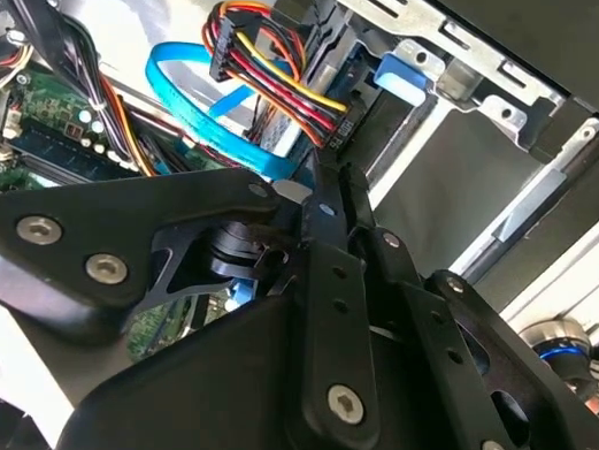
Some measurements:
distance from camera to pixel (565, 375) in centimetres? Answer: 39.3 centimetres.
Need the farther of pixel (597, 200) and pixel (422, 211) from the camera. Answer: Pixel (422, 211).
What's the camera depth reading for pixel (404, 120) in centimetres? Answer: 15.9 centimetres.
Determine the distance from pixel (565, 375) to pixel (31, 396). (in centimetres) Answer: 43.2 centimetres.
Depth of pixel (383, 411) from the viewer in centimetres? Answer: 7.8 centimetres.
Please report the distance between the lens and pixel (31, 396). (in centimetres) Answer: 7.1 centimetres.
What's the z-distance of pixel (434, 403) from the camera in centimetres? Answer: 7.9 centimetres.
